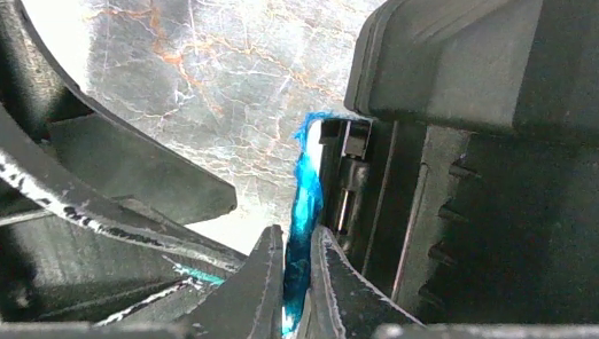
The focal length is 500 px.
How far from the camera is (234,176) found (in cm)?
27.7

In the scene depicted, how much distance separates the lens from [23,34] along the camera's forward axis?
0.567 ft

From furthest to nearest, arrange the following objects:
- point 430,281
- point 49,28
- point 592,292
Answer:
point 49,28, point 430,281, point 592,292

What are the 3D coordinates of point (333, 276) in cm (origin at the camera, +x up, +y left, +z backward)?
(-2.2, -0.7, -10.1)

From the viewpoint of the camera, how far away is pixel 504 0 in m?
0.12

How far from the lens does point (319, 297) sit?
0.295 ft

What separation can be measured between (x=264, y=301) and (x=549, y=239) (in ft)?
0.20

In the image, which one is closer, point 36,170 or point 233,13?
point 36,170

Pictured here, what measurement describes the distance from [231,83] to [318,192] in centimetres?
14.2

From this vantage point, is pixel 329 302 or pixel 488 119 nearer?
pixel 329 302

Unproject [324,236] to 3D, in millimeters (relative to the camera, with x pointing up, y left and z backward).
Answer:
(-18, -7, -131)

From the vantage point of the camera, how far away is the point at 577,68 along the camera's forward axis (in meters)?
0.10

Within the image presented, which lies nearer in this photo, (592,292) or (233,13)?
(592,292)

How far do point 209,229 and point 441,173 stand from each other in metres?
0.17

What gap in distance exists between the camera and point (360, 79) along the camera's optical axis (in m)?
0.17

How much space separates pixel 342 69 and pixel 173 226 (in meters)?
0.16

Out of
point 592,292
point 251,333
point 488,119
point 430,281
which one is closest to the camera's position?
point 251,333

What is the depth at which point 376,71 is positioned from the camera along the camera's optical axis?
163mm

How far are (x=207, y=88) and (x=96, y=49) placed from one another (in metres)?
0.06

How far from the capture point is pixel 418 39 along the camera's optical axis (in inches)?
5.57

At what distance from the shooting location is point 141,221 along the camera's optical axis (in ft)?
0.44

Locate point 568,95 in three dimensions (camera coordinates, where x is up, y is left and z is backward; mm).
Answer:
(15, -54, -99)

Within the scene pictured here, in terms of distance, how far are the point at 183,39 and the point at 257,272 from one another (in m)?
0.19
